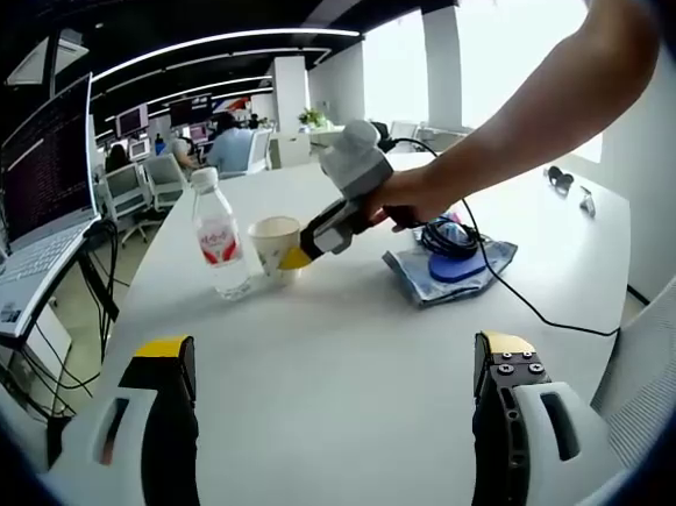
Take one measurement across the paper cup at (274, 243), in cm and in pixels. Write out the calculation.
True span ≈ 9.1 cm
Edge pixels: (274, 216), (274, 279)
Apparent span = 279 - 216 = 63 px
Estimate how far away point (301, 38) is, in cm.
399.9
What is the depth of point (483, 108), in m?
2.154
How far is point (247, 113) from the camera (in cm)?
539.3
